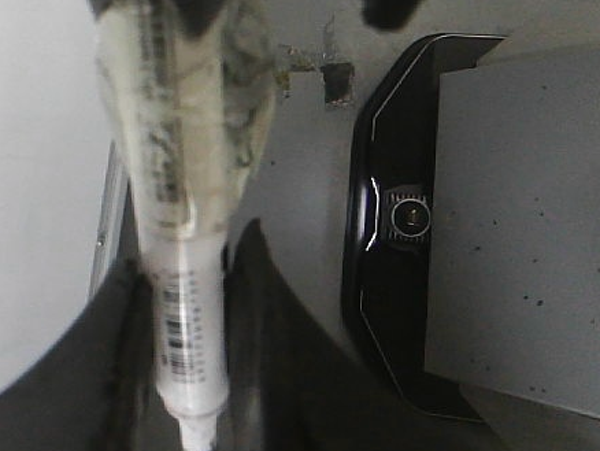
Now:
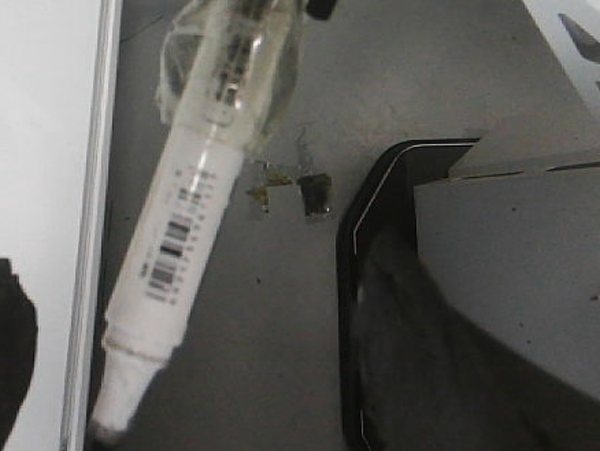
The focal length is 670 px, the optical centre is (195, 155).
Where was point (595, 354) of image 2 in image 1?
out of view
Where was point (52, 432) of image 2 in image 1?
[92, 224]
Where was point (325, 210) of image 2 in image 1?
[345, 99]
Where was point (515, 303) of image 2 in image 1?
[532, 177]
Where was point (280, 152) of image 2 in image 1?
[306, 38]
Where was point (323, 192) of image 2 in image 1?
[346, 82]
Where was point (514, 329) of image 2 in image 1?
[527, 202]
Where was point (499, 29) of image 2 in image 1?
out of view
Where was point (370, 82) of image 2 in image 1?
out of view
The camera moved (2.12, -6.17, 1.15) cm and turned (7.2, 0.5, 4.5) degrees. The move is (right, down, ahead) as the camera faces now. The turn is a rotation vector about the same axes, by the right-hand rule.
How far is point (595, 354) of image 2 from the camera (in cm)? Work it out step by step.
In image 1: out of view, so can't triangulate
Depth ≈ 53.2 cm
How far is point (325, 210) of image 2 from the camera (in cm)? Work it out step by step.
In image 1: (345, 99)
Lens distortion: small
With the camera's turn undone = (345, 99) rotated by (-7.2, -0.5, -4.5) degrees = (337, 172)
Shift in y = 172 − 210 = -38 px
Pixels from centre = 172 − 155 = 17 px
Depth = (focal length × move down − pixels from centre × move ahead) / shift = (670 × (-6.17) − 17 × 1.15) / (-38) = (-4133.9 − 19.55) / (-38) = -4153.45 / (-38) = 109.3 cm
